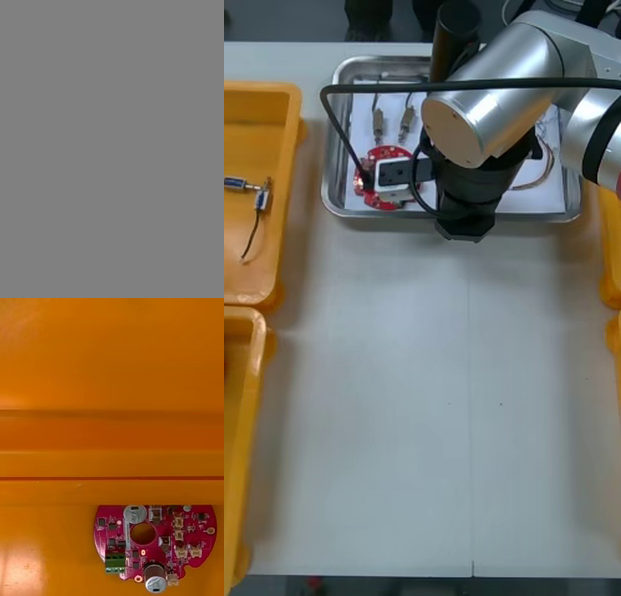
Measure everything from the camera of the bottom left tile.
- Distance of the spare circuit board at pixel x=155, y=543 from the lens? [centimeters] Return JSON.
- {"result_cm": 27.6}
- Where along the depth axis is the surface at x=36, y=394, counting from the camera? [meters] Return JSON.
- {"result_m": 0.234}
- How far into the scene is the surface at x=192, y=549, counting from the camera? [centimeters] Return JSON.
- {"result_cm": 27.4}
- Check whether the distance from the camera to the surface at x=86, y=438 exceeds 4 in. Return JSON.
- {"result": true}
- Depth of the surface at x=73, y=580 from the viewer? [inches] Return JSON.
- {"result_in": 11.3}
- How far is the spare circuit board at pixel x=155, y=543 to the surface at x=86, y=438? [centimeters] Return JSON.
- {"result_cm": 11.8}
